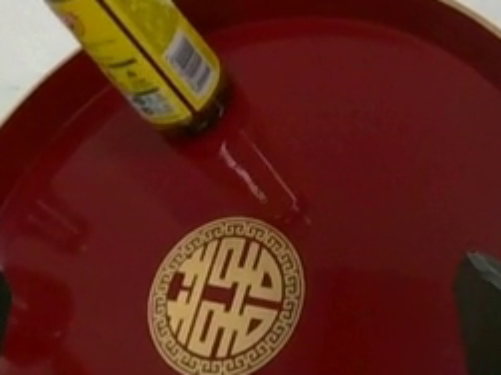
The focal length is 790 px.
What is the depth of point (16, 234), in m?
0.39
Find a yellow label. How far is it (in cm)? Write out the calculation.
Location: (124, 22)
Opposite edges: (106, 72), (179, 10)
Size in pixels = √((179 - 106)² + (72 - 10)²) = 96 px
True size ≈ 3.9 cm
Distance = focal length · true size / size in pixels = 790 · 3.9 / 96 = 32.1 cm
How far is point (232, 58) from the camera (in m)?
0.38
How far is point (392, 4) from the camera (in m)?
0.34
